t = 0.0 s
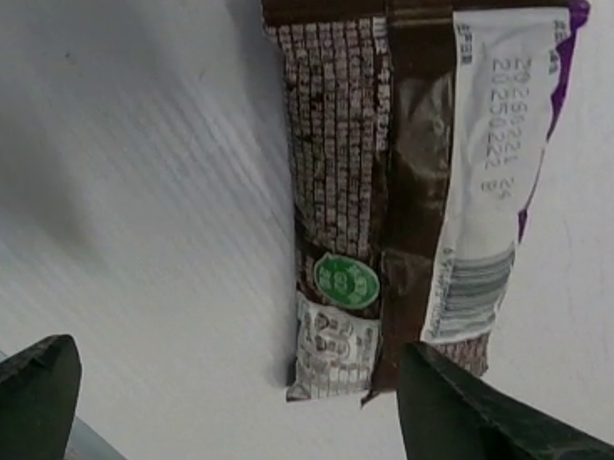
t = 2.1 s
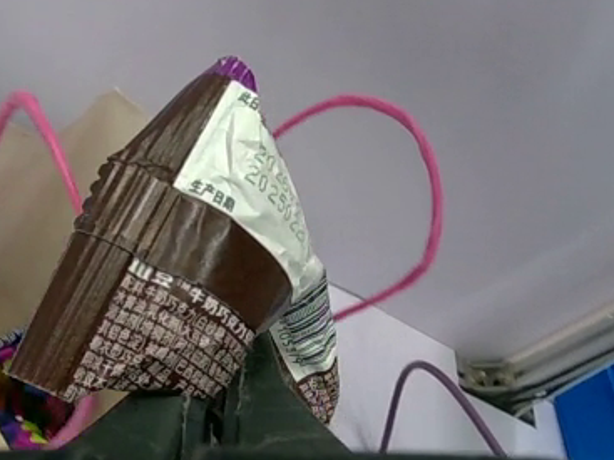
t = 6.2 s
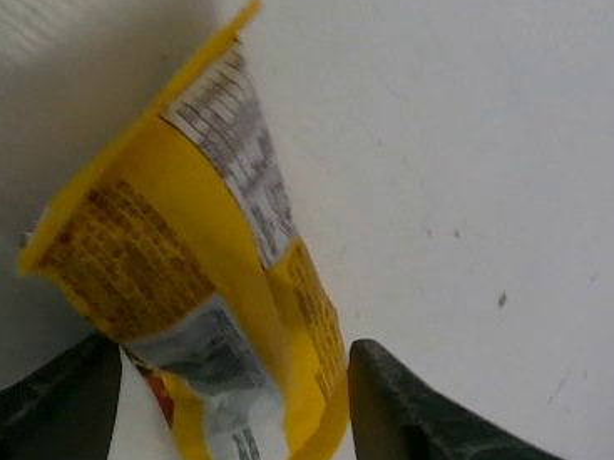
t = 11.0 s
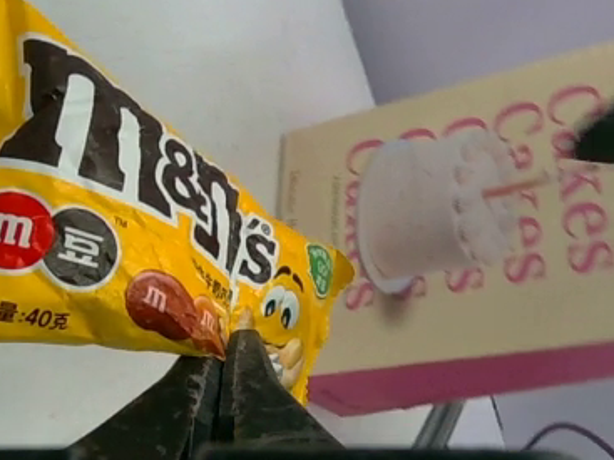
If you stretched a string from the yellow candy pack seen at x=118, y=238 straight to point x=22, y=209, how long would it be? roughly 0.017 m
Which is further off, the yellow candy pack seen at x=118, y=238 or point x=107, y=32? point x=107, y=32
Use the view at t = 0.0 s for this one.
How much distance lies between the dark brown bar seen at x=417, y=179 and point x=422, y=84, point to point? roughly 0.019 m
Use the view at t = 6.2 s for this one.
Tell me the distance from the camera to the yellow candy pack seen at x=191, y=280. roughly 0.121 m
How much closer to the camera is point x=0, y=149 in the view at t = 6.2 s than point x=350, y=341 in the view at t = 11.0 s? 0.303 m
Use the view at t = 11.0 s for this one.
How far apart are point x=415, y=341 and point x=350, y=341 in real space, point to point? roughly 0.044 m
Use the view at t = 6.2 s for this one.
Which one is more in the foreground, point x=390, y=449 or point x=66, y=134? point x=390, y=449
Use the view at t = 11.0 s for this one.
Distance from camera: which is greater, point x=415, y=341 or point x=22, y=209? point x=415, y=341
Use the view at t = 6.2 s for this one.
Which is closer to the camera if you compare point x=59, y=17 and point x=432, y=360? point x=59, y=17
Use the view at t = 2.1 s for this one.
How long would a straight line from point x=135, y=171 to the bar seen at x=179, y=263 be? roughly 0.016 m
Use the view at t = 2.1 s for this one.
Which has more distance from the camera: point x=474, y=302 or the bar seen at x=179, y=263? point x=474, y=302
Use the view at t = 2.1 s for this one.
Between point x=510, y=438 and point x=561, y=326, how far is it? roughly 0.146 m
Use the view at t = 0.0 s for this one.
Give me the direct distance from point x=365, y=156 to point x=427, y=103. roughly 0.015 m
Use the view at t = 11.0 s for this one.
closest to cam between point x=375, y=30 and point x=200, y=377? point x=200, y=377
